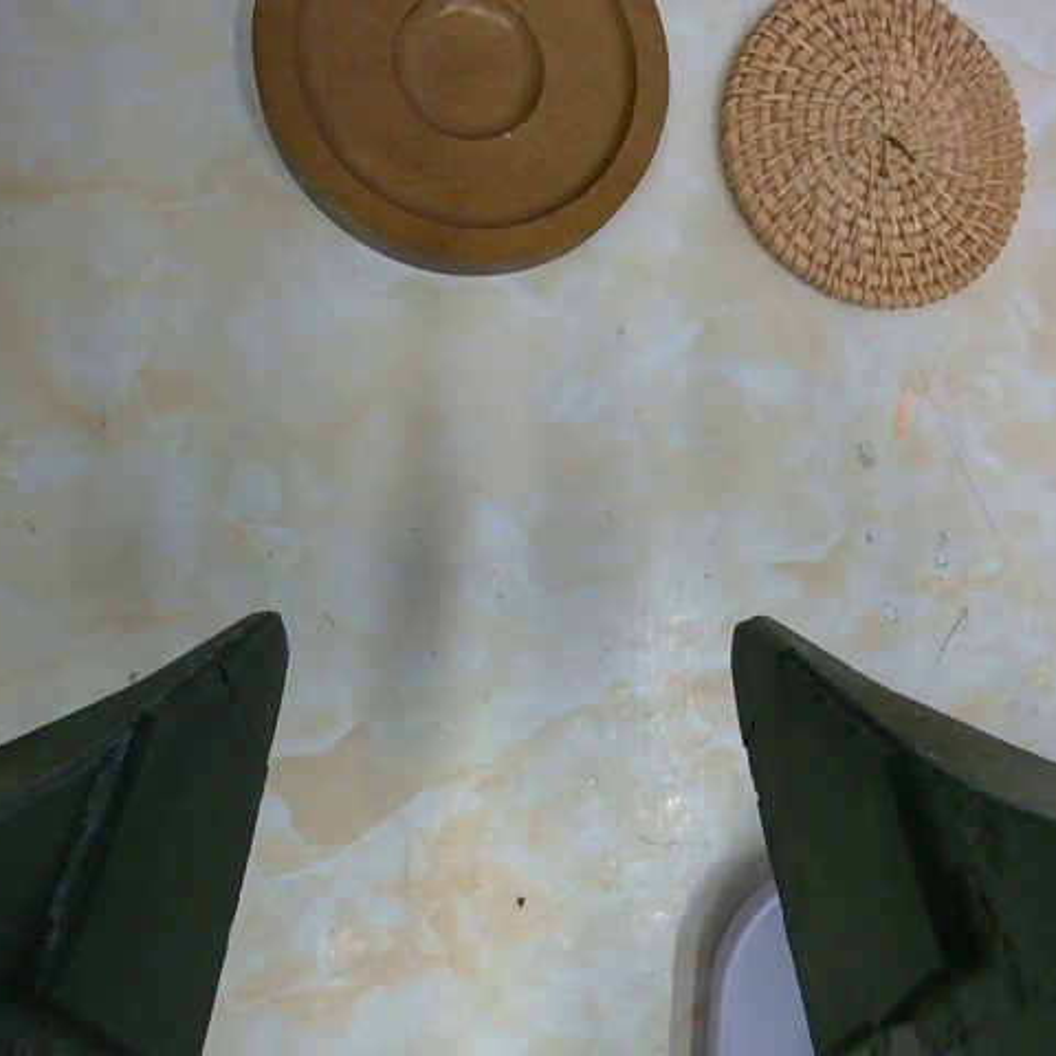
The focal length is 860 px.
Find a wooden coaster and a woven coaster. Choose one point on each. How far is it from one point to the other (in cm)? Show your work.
Wooden coaster: pixel (471, 133), depth ≈ 22.6 cm
Woven coaster: pixel (872, 119), depth ≈ 24.9 cm
Difference across the image ≈ 11.7 cm
Depth difference = 24.9 - 22.6 = 2.3 cm
Straight-line distance = sqrt(difference across the image^2 + depth difference^2) = sqrt(11.7^2 + 2.3^2) = 11.9 cm
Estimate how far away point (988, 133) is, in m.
0.26
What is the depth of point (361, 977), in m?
0.22
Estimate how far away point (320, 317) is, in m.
0.22
